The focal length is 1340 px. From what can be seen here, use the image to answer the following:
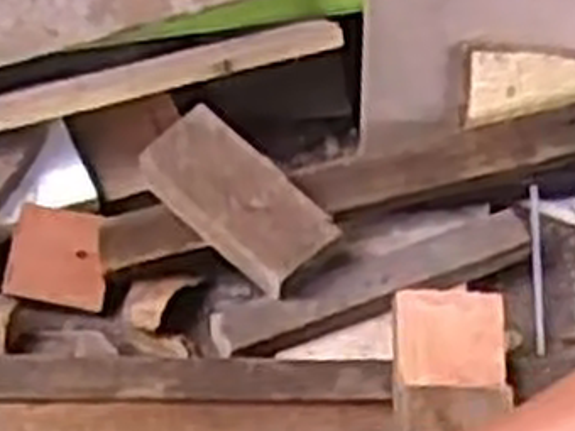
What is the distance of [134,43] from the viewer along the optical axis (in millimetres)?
860

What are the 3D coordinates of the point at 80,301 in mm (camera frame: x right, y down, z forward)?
(-124, 52, 809)

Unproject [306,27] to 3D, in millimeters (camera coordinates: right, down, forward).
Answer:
(13, -120, 861)

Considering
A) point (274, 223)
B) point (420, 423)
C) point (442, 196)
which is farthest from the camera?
point (442, 196)

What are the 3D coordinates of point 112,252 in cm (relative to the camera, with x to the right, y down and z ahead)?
(-10.4, 2.2, 79.9)

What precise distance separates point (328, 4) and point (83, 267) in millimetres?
242

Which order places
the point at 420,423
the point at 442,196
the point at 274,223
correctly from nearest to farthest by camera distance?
the point at 420,423
the point at 274,223
the point at 442,196

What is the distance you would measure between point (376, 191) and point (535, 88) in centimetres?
12.9

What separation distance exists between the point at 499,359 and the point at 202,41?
0.298m

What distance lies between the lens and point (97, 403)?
727mm

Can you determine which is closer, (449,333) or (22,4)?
(449,333)

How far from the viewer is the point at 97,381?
28.68 inches

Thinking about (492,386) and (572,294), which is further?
(572,294)

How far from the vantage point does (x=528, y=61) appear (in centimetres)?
85.8

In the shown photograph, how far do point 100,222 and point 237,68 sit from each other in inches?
5.05

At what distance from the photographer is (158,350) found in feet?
2.618

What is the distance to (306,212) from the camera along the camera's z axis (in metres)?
0.779

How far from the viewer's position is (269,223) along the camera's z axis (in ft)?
2.538

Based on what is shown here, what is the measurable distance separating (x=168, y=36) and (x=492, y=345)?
0.980ft

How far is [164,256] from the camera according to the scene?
2.630 ft

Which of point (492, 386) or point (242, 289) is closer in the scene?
point (492, 386)

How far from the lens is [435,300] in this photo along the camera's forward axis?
2.406 ft

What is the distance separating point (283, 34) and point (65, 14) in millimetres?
136
